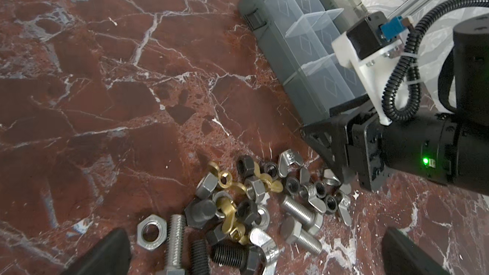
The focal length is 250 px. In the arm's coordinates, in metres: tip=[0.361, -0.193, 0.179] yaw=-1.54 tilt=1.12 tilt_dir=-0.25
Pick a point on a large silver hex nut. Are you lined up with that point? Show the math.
Large silver hex nut: at (153, 220)
Spot straight below the gripper: (164, 260)
Error right in the picture ≈ -0.014 m
Error up in the picture ≈ 0.028 m
Picture right, in the arm's axes = (cos(yaw), sin(yaw)) = (cos(-1.54), sin(-1.54)) = (0.031, -1.000)
Picture up, in the arm's axes = (-sin(yaw), cos(yaw)) = (1.000, 0.031)
Move = error right * picture right + error up * picture up = -0.014 * (0.031, -1.000) + 0.028 * (1.000, 0.031) = (0.028, 0.015) m
New position = tip + move = (0.361, -0.193) + (0.028, 0.015) = (0.389, -0.178) m
Length of the move = sqrt(0.028^2 + 0.015^2) = 0.032 m
Lined up (within 0.02 m)? 0.032 >= 0.02, so no
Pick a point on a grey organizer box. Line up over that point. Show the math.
Grey organizer box: at (297, 15)
Spot straight below the gripper: (164, 260)
Error right in the picture ≈ 0.119 m
Error up in the picture ≈ 0.287 m
Picture right, in the arm's axes = (cos(yaw), sin(yaw)) = (cos(-1.54), sin(-1.54)) = (0.031, -1.000)
Picture up, in the arm's axes = (-sin(yaw), cos(yaw)) = (1.000, 0.031)
Move = error right * picture right + error up * picture up = 0.119 * (0.031, -1.000) + 0.287 * (1.000, 0.031) = (0.291, -0.110) m
New position = tip + move = (0.361, -0.193) + (0.291, -0.110) = (0.652, -0.303) m
Length of the move = sqrt(0.291^2 + (-0.110)^2) = 0.311 m
Lined up before the move (within 0.02 m)? 0.311 >= 0.02, so no
